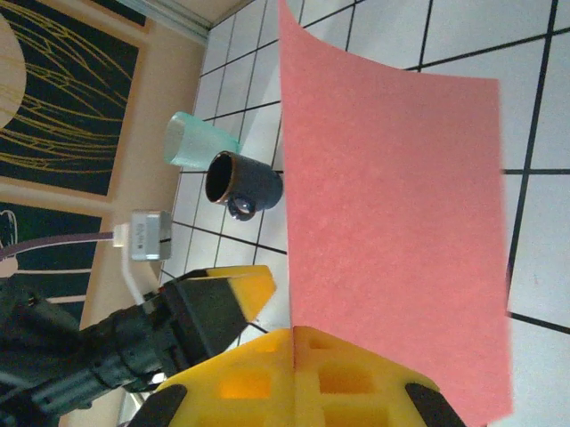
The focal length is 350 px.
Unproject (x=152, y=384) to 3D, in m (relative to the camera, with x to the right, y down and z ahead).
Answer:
(-0.108, 0.137, 0.286)

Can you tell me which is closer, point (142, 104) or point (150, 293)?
point (150, 293)

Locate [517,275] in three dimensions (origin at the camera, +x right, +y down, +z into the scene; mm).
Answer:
(160, 40, 239)

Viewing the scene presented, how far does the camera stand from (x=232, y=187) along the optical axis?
0.394 meters

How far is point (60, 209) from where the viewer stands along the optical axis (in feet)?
2.133

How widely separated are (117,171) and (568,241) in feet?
2.347

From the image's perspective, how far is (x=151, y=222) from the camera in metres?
0.276

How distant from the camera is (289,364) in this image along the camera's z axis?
7.0 cm

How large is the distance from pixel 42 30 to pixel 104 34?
102 millimetres

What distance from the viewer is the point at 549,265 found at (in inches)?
8.92

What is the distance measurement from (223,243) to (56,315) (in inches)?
11.88

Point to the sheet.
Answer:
[392,205]

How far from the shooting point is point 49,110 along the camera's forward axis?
2.060 ft

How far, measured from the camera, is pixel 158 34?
72.8cm

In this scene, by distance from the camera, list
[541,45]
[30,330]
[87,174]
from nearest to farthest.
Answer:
[30,330], [541,45], [87,174]

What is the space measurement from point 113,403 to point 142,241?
65.5 centimetres

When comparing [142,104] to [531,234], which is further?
[142,104]

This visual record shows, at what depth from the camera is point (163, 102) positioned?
74.4 centimetres
